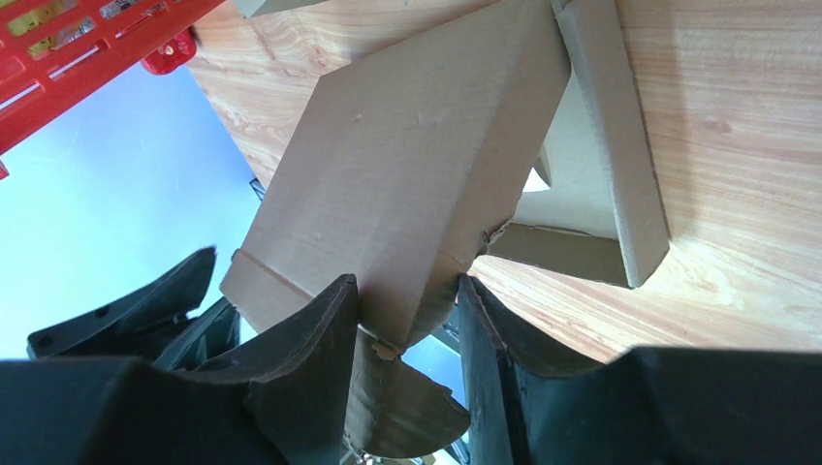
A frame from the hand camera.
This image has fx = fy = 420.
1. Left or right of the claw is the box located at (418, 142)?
right
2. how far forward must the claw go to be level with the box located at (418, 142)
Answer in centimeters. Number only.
4.9
